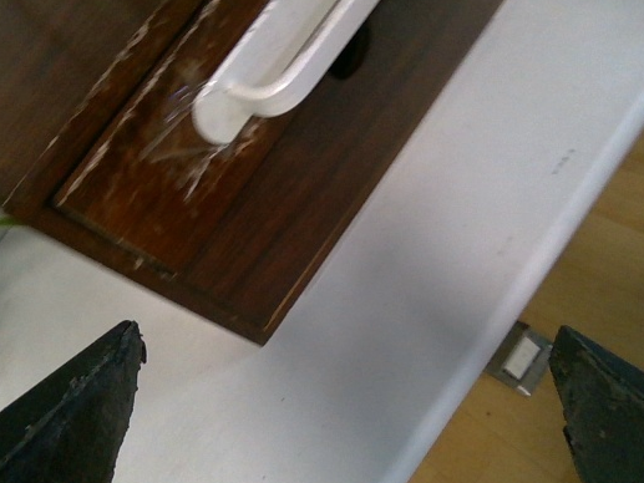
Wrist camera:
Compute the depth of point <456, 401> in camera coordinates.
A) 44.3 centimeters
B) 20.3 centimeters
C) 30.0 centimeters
C
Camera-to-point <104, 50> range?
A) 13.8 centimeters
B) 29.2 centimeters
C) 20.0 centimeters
C
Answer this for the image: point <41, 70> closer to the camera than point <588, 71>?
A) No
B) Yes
B
